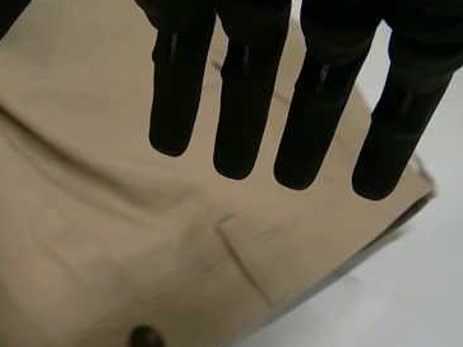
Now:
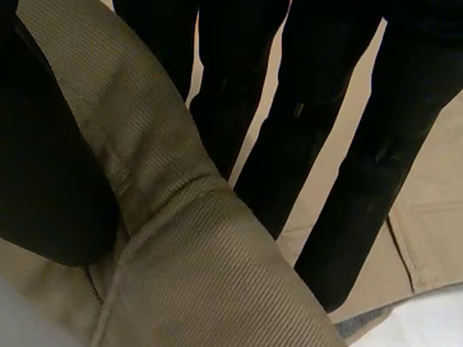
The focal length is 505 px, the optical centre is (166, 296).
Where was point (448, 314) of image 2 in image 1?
[396, 333]
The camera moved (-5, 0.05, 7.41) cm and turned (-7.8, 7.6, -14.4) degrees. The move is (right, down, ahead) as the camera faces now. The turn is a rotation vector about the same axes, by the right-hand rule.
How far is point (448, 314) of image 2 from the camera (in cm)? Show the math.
Match in image 1: (396, 333)
Lens distortion: small
Corrected for the turn = (396, 333) rotated by (7.8, -7.6, 14.4) degrees = (312, 310)
Parallax in x = 312 - 448 = -136 px
Pixels from centre = 312 - 166 = 146 px
Depth = (focal length * move right - pixels from centre * move ahead) / parallax = (505 * (-5) - 146 * 7.41) / (-136) = (-2525 - 1081.86) / (-136) = -3606.86 / (-136) = 26.5 cm
